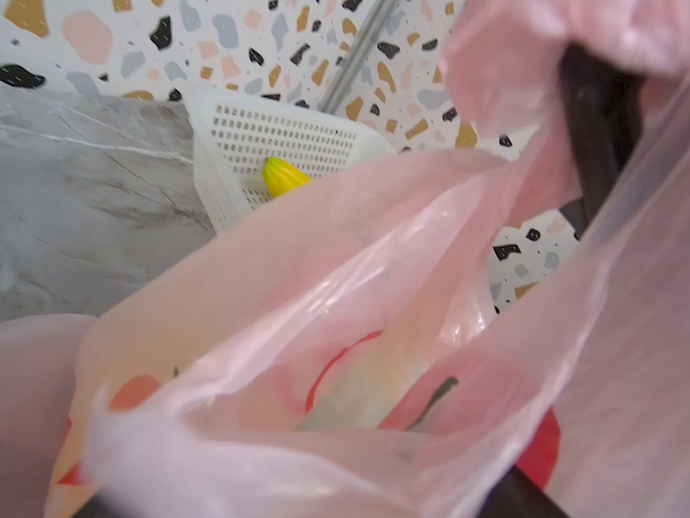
Q: distance from camera to the surface at (300, 57)?
A: Roughly 27.0 in.
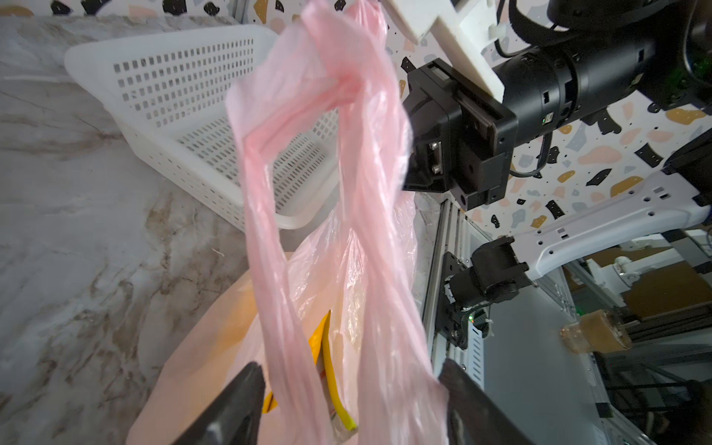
Q: distance from camera to the surface at (532, 400)?
A: Roughly 19.4 in.
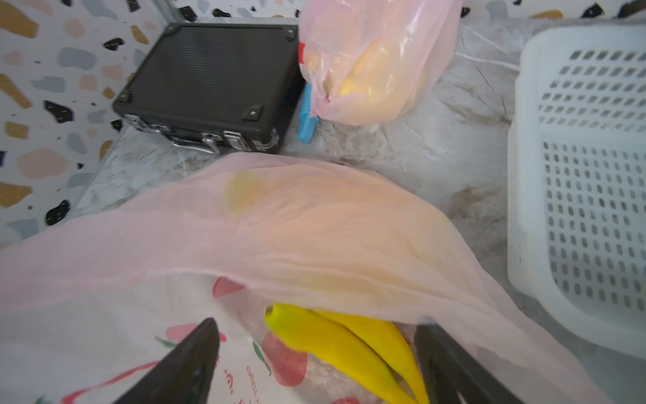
Q: distance from camera to the surface at (581, 32)?
A: Roughly 8.4 in.
